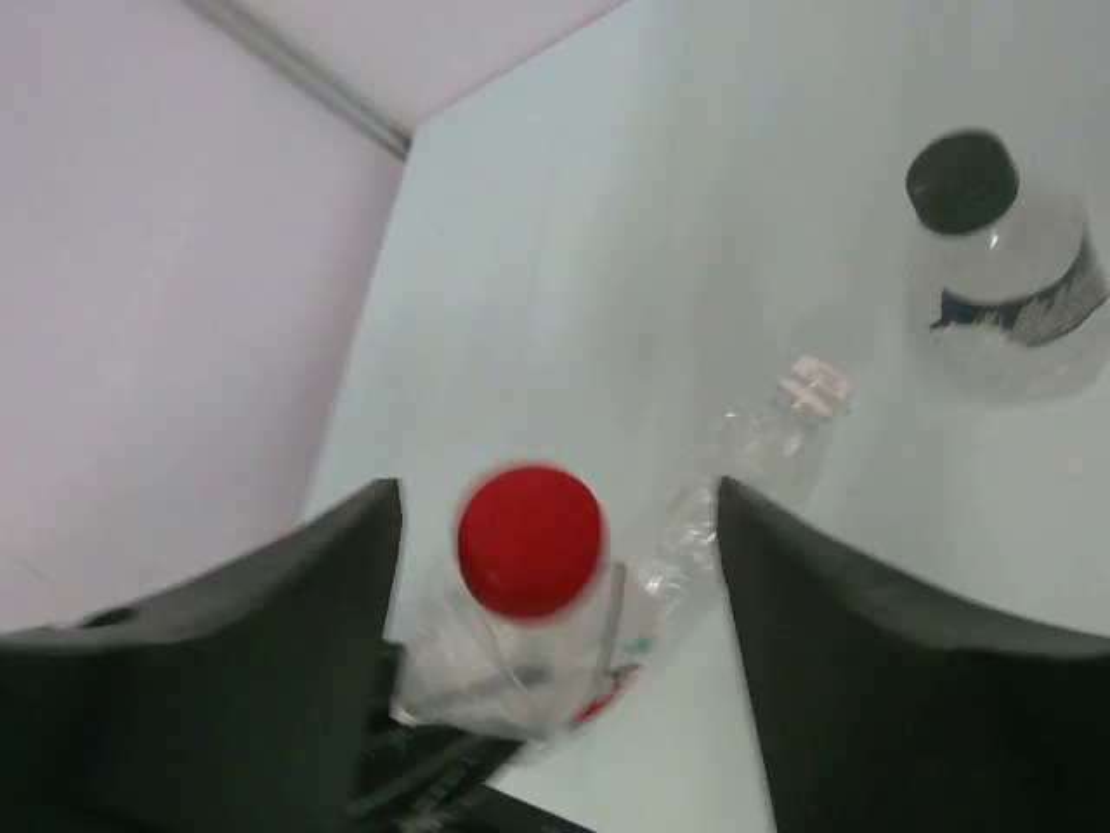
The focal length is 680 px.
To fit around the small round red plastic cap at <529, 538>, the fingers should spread 2.9 centimetres.
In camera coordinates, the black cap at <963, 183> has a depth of 21.6 centimetres.
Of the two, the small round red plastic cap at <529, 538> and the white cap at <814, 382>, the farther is the white cap.
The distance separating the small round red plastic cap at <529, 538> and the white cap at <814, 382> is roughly 26.1 centimetres.
